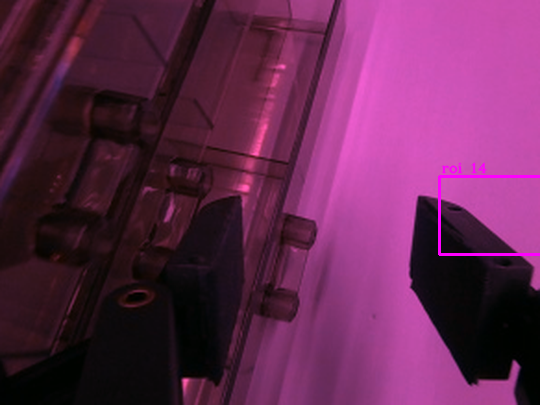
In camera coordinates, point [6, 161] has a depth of 65 mm.
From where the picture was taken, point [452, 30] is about 177 mm away.
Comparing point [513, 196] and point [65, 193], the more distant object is point [513, 196].
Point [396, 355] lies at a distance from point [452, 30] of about 143 mm.
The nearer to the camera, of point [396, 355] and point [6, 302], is point [6, 302].
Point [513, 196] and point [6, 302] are 163 mm apart.
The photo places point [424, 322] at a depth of 144 mm.
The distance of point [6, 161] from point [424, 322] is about 135 mm.
